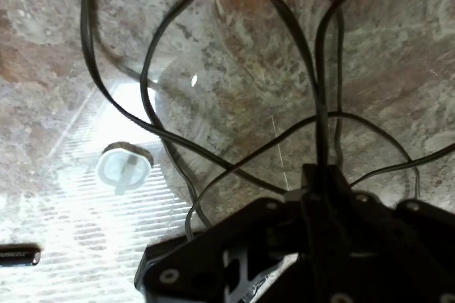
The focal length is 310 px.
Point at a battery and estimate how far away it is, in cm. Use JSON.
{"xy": [15, 255], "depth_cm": 26.5}
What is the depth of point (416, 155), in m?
0.252
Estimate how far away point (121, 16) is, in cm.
16.5
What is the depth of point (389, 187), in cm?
27.3
